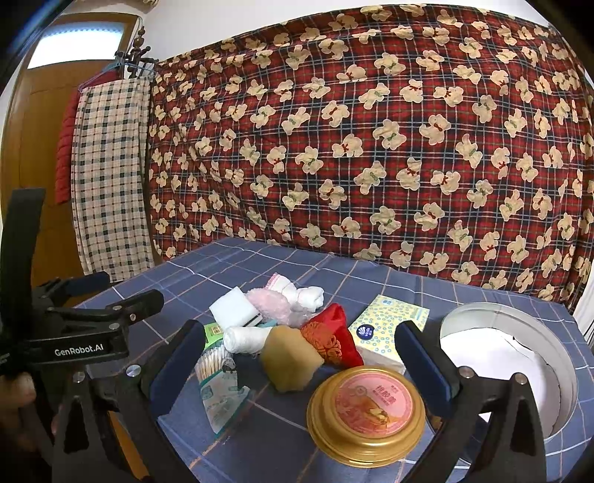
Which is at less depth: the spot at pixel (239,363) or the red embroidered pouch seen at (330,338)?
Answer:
red embroidered pouch seen at (330,338)
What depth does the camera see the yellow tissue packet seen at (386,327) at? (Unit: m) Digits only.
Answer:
0.268
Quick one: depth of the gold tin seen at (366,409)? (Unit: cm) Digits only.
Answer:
16.3
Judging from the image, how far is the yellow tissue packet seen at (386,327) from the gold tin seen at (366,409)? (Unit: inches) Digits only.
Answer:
4.9
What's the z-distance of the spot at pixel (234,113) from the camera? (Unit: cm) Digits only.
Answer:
57.4
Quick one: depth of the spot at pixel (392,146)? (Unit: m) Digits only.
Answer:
0.440
